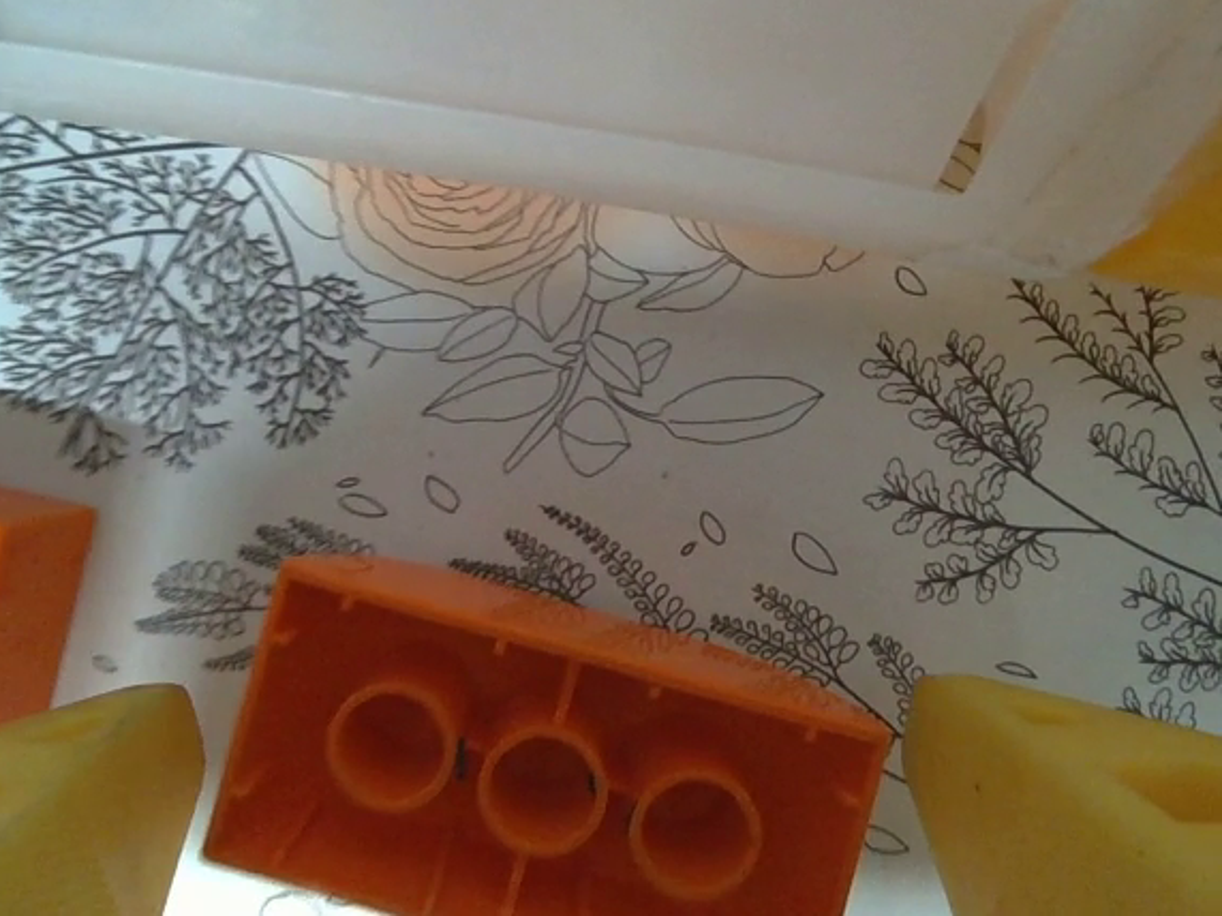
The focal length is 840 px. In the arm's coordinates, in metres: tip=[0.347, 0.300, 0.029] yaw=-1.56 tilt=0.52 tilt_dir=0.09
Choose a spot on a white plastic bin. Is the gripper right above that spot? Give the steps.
White plastic bin: pixel (495, 39)
Going straight down, the gripper lands at: (554, 720)
Offset right in the picture ≈ -0.003 m
Offset up in the picture ≈ 0.065 m
Picture right, in the arm's axes = (cos(yaw), sin(yaw)) = (cos(-1.56), sin(-1.56)) = (0.011, -1.000)
Picture up, in the arm's axes = (-sin(yaw), cos(yaw)) = (1.000, 0.011)
Move = offset right × picture right + offset up × picture up = -0.003 × (0.011, -1.000) + 0.065 × (1.000, 0.011) = (0.065, 0.004) m
New position = tip + move = (0.347, 0.300) + (0.065, 0.004) = (0.412, 0.304) m
Distance to move = √(0.065² + 0.004²) = 0.065 m
Lined up (within 0.02 m)? 0.065 ≥ 0.02, so no
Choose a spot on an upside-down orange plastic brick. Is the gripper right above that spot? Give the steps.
Upside-down orange plastic brick: pixel (548, 756)
Going straight down, the gripper lands at: (554, 720)
Offset right in the picture ≈ -0.001 m
Offset up in the picture ≈ -0.004 m
Picture right, in the arm's axes = (cos(yaw), sin(yaw)) = (cos(-1.56), sin(-1.56)) = (0.011, -1.000)
Picture up, in the arm's axes = (-sin(yaw), cos(yaw)) = (1.000, 0.011)
Move = offset right × picture right + offset up × picture up = -0.001 × (0.011, -1.000) + (-0.004) × (1.000, 0.011) = (-0.004, 0.001) m
New position = tip + move = (0.347, 0.300) + (-0.004, 0.001) = (0.343, 0.301) m
Distance to move = √((-0.004)² + 0.001²) = 0.004 m
Lined up (within 0.02 m)? 0.004 < 0.02, so yes
